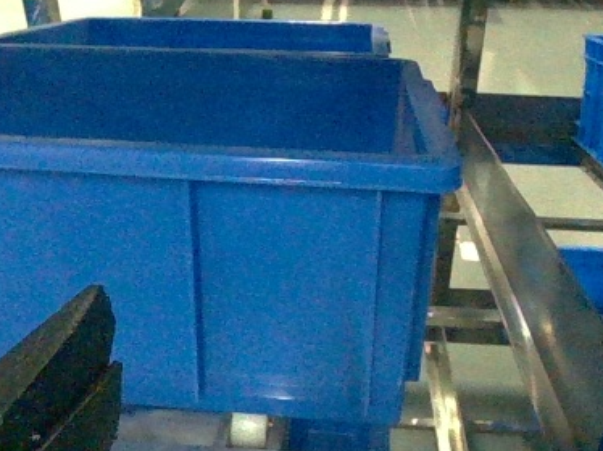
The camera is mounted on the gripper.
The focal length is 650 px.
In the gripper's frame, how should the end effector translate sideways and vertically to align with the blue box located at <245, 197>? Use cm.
left by 5.1 and down by 11.6

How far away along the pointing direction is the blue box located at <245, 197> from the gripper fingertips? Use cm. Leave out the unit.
20.7

